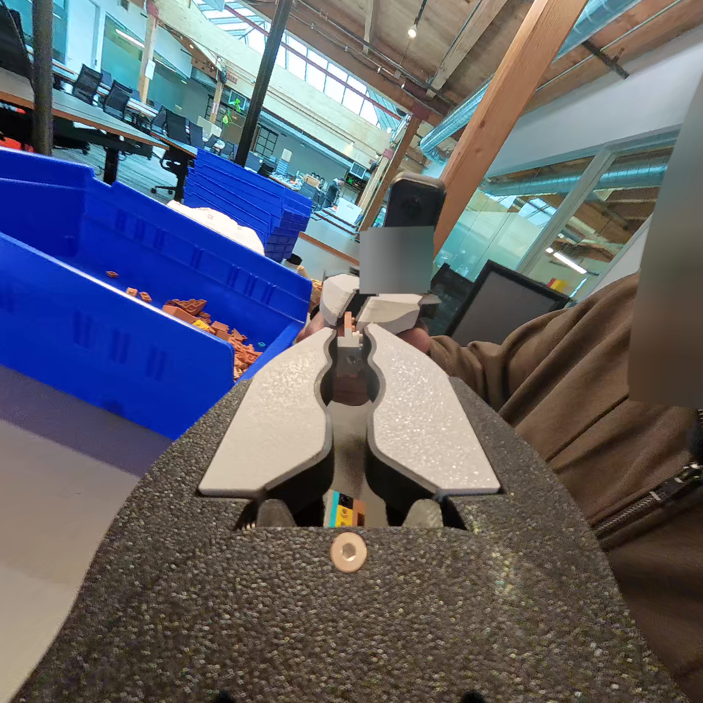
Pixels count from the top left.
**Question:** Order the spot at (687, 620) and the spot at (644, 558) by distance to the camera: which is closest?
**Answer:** the spot at (687, 620)

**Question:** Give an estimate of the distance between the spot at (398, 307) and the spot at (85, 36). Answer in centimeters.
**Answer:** 756.5 cm

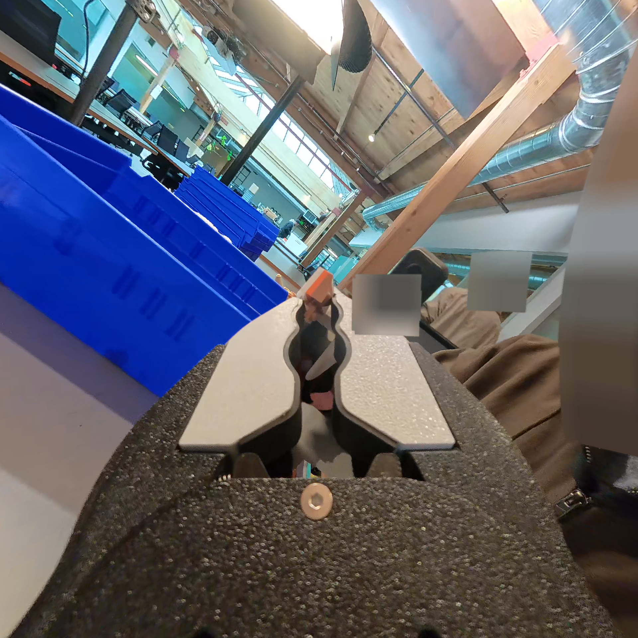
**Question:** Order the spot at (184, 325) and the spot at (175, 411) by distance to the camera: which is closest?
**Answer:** the spot at (175, 411)

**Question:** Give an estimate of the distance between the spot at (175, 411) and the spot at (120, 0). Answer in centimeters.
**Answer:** 731.8 cm

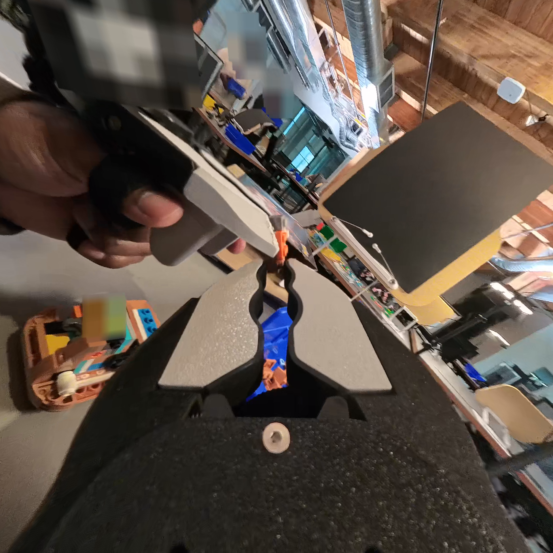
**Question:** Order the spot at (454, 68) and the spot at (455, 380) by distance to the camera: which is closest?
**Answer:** the spot at (455, 380)

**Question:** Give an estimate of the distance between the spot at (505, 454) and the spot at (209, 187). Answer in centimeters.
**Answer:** 199.5 cm

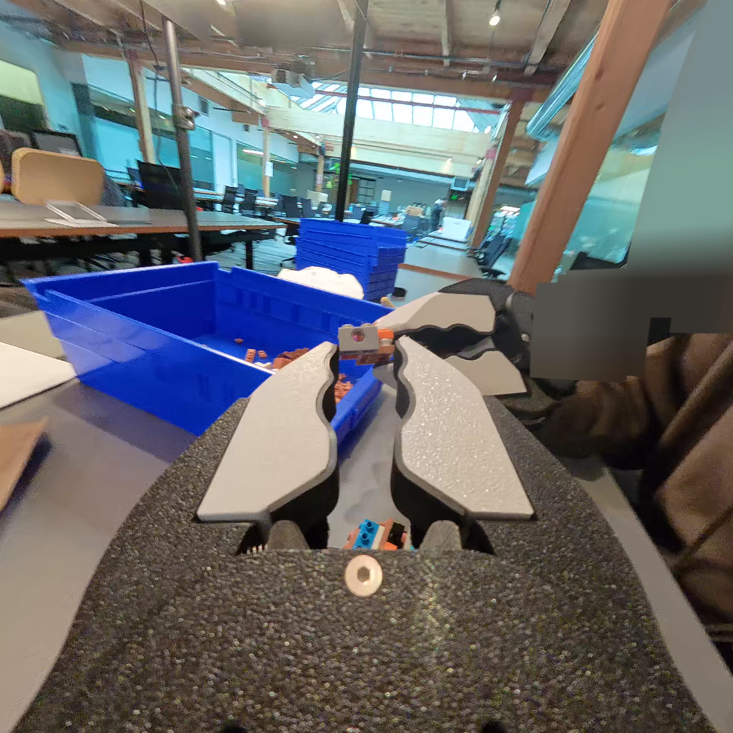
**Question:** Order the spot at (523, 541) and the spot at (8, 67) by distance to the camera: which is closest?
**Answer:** the spot at (523, 541)

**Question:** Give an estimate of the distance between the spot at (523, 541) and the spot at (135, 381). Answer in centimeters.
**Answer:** 31.6 cm

